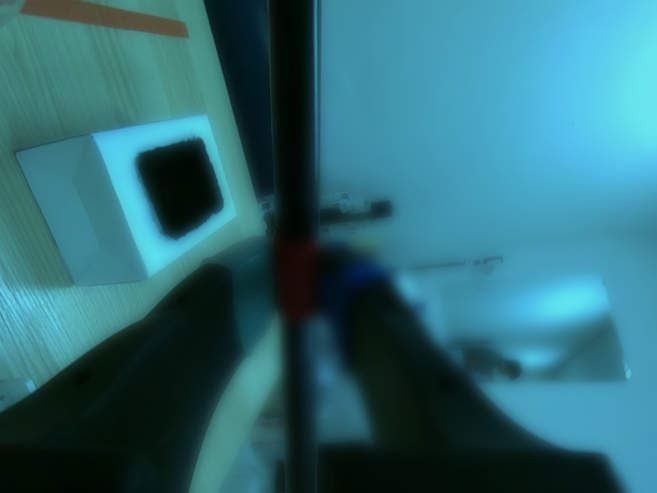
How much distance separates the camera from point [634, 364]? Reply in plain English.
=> About 209 centimeters from the camera.
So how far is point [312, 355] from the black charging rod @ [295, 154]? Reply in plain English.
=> Close to 7 centimeters.
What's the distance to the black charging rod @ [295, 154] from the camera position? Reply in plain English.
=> Around 10 centimeters.
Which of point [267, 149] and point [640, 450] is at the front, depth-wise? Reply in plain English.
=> Point [267, 149], by the look of it.
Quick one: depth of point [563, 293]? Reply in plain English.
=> Its depth is about 229 centimeters.
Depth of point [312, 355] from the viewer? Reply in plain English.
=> Close to 13 centimeters.
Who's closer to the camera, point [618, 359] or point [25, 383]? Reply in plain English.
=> point [25, 383]
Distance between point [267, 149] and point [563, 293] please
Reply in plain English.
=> Around 220 centimeters.
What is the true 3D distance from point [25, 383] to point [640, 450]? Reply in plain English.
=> That's roughly 259 centimeters.
